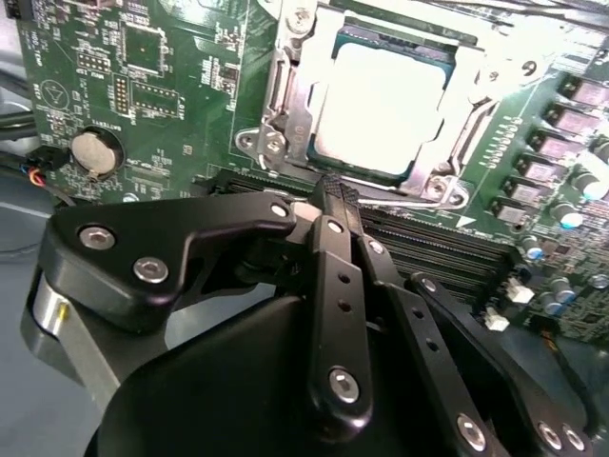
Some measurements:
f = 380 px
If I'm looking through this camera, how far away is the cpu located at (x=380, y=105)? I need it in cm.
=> 13.8 cm.
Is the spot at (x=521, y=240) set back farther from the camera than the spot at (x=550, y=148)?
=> Yes.
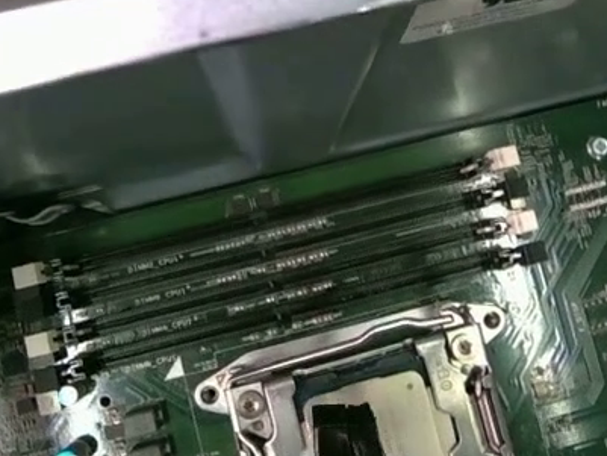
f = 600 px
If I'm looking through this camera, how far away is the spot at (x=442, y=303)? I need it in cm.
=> 19.3 cm.
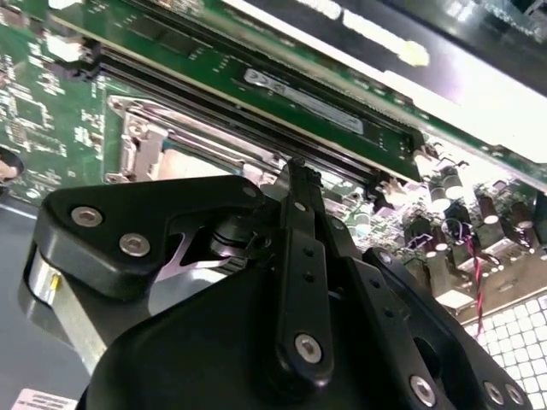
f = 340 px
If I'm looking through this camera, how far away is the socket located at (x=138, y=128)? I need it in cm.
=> 16.2 cm.
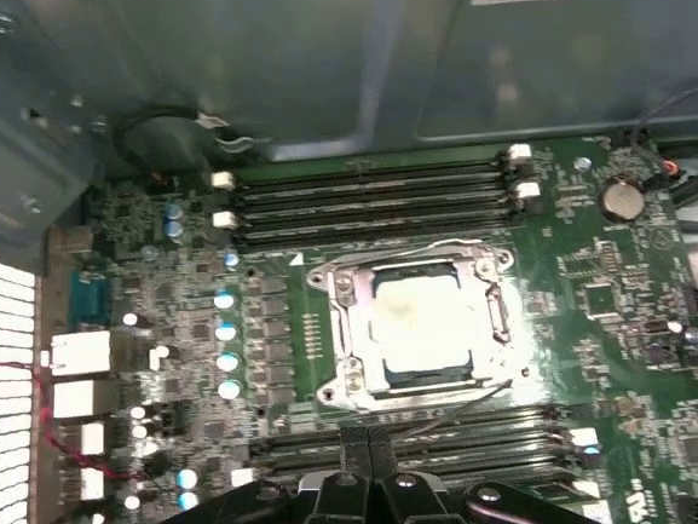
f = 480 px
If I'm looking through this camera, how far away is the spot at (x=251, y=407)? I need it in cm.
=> 22.2 cm.
